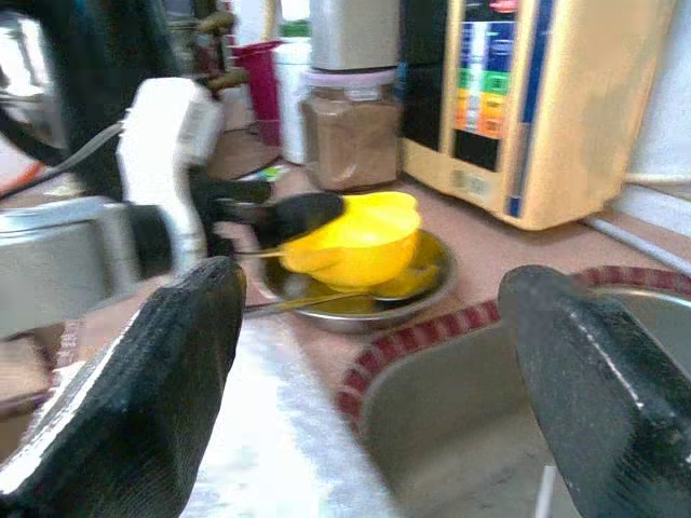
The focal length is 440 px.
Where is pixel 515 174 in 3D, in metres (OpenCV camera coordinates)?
(0.157, -0.071, 0.391)

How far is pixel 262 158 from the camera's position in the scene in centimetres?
69.7

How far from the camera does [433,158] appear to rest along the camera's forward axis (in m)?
0.491

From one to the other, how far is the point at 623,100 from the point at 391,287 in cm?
26.8

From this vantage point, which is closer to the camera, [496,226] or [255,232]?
[255,232]

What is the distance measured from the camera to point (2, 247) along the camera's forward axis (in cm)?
18.3

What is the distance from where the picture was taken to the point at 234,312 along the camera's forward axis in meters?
0.093

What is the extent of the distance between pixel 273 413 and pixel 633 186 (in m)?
0.446

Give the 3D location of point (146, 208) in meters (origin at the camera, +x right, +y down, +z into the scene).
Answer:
(-0.107, -0.024, 0.235)

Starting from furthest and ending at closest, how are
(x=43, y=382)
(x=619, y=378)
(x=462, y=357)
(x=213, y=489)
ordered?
(x=43, y=382) > (x=462, y=357) > (x=213, y=489) > (x=619, y=378)

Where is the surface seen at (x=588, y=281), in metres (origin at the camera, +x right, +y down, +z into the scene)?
(0.212, 0.025, 0.368)

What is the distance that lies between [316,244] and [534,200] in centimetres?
21.0

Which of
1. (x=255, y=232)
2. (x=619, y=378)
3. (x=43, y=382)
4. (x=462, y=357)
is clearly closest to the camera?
(x=619, y=378)

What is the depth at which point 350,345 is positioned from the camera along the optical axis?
11.94 inches

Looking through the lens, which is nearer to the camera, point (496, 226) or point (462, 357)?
point (462, 357)

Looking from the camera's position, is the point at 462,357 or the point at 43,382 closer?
the point at 462,357

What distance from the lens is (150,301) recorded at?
73 millimetres

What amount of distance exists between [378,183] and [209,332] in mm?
487

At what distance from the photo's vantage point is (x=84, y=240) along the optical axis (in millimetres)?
205

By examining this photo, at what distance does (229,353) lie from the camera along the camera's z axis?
0.090 meters

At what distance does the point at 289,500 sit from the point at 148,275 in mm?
139

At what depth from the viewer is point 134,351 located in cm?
6.2

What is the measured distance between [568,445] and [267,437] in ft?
0.495
